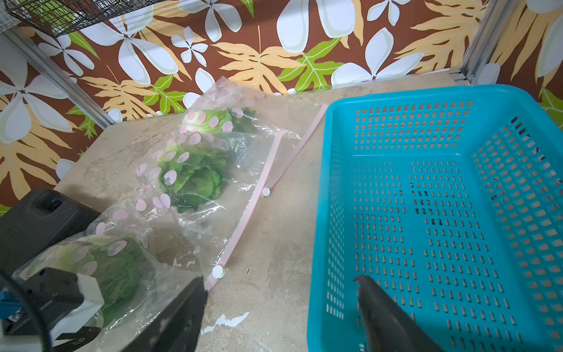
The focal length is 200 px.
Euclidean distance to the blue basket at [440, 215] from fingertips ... 316 mm
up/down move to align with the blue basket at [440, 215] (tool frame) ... 96 mm down
